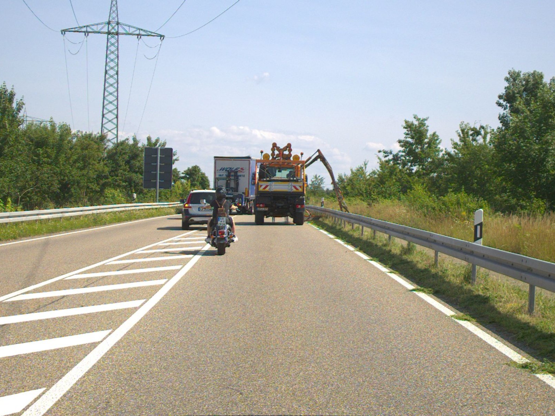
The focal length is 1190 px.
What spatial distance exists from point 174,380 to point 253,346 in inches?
86.2

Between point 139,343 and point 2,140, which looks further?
point 2,140

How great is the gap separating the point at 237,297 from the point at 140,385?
766 cm

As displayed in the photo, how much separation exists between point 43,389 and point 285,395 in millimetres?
1822

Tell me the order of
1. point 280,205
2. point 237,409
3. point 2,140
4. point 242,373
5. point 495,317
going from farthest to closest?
point 2,140 > point 280,205 > point 495,317 > point 242,373 > point 237,409

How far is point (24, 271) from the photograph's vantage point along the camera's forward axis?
2108 centimetres

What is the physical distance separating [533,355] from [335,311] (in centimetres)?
425

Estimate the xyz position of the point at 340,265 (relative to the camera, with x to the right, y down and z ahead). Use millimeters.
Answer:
(1290, 1161, 24265)

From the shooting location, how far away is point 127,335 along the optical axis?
12276mm

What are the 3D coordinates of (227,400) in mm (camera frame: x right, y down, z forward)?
(-366, 1386, 8611)

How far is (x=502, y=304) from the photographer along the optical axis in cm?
1519

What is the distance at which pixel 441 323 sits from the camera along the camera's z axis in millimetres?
13848

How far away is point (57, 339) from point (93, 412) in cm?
389

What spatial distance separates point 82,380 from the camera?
934 centimetres

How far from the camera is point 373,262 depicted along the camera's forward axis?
25321mm

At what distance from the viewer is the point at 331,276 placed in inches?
833

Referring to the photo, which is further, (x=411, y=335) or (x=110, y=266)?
(x=110, y=266)

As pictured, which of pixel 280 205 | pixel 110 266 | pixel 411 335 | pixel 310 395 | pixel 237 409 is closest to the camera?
pixel 237 409

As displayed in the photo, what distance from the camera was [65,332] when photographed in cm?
1239

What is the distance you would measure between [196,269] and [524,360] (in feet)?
39.0

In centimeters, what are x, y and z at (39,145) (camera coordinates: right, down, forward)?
(-1446, -375, 7176)

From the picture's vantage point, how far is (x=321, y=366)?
1033cm

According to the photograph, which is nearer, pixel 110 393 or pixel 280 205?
pixel 110 393
